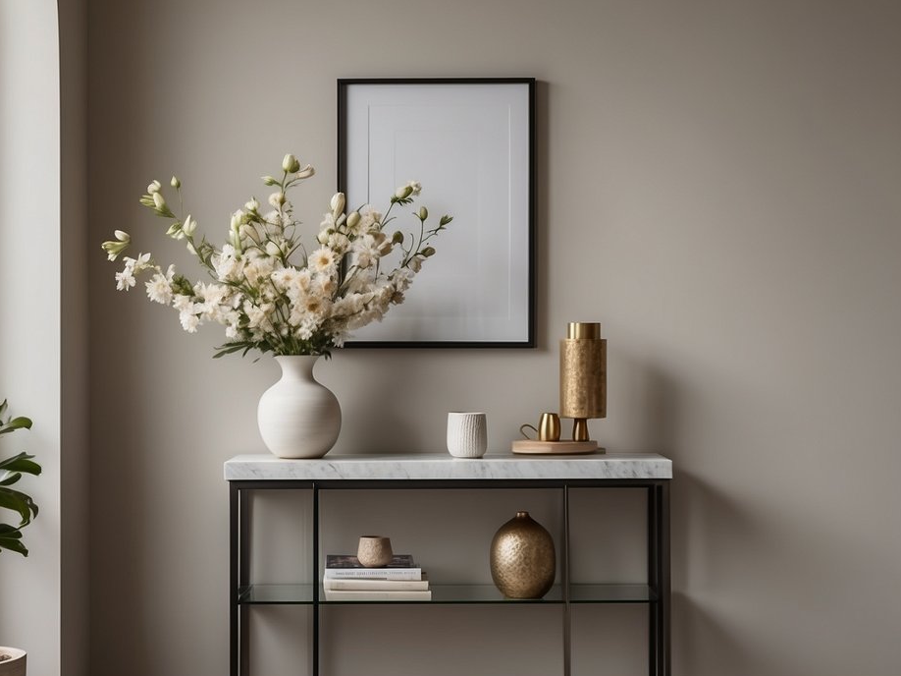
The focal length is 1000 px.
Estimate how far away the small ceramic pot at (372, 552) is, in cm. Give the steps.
Opposite edges: (357, 552), (393, 552)
Real size ≈ 10.3 cm
Apparent size = 393 - 357 = 36 px
Depth = focal length * real size / apparent size = 1000 * 10.3 / 36 = 286.1 cm
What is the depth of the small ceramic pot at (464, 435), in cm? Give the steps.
Opposite edges: (466, 412), (466, 458)
Real size ≈ 13.4 cm
Apparent size = 458 - 412 = 46 px
Depth = focal length * real size / apparent size = 1000 * 13.4 / 46 = 291.3 cm
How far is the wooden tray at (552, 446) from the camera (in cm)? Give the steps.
Opposite edges: (511, 447), (602, 447)
Real size ≈ 26.5 cm
Apparent size = 602 - 511 = 91 px
Depth = focal length * real size / apparent size = 1000 * 26.5 / 91 = 291.2 cm
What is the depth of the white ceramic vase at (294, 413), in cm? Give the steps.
Opposite edges: (298, 355), (298, 459)
Real size ≈ 29.5 cm
Apparent size = 459 - 355 = 104 px
Depth = focal length * real size / apparent size = 1000 * 29.5 / 104 = 283.7 cm
